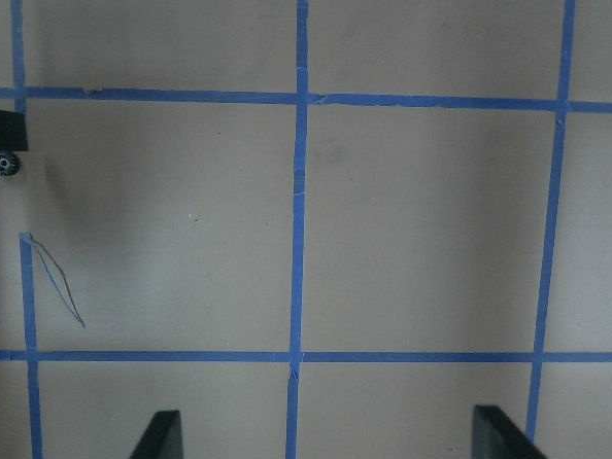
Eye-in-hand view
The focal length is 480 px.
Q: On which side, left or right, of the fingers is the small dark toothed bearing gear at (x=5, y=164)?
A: left
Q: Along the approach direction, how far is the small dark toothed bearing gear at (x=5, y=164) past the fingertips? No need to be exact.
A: 0.27m
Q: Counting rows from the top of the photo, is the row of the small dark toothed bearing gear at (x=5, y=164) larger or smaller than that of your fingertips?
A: smaller
